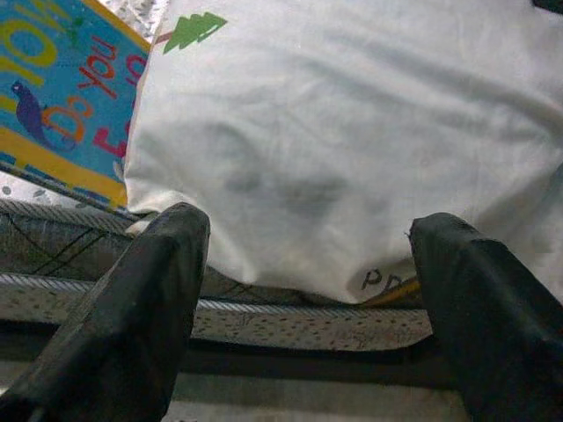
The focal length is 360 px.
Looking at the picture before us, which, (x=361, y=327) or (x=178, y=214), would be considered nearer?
(x=178, y=214)

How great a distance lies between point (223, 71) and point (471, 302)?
18.9cm

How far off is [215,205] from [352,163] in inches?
3.58

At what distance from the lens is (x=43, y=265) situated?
0.291 meters

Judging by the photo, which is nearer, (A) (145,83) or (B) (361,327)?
(A) (145,83)

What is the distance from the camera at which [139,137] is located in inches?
9.25

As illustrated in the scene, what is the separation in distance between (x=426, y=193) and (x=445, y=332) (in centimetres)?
13.8

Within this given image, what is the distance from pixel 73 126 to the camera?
25.1 cm

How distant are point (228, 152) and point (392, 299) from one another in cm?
19.3

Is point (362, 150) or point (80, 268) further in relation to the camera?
point (80, 268)

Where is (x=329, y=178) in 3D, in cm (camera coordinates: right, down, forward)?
(2.8, -1.7, 21.3)

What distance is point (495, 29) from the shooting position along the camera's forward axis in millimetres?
210

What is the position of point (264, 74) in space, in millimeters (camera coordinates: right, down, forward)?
(-10, -77, 208)

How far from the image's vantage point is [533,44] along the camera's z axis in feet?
0.682

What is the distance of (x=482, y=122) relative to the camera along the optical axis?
0.659 feet

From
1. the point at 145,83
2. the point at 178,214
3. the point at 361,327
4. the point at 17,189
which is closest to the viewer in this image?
the point at 178,214

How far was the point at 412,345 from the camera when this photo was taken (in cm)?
44.6

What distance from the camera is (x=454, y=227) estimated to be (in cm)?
8.7

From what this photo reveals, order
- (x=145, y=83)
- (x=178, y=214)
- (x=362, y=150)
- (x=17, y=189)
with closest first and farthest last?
(x=178, y=214) → (x=362, y=150) → (x=145, y=83) → (x=17, y=189)

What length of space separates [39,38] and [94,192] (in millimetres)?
116

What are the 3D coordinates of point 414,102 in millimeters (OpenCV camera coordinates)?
(74, -58, 200)

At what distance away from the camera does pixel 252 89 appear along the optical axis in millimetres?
208

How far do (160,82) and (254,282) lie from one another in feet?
0.485
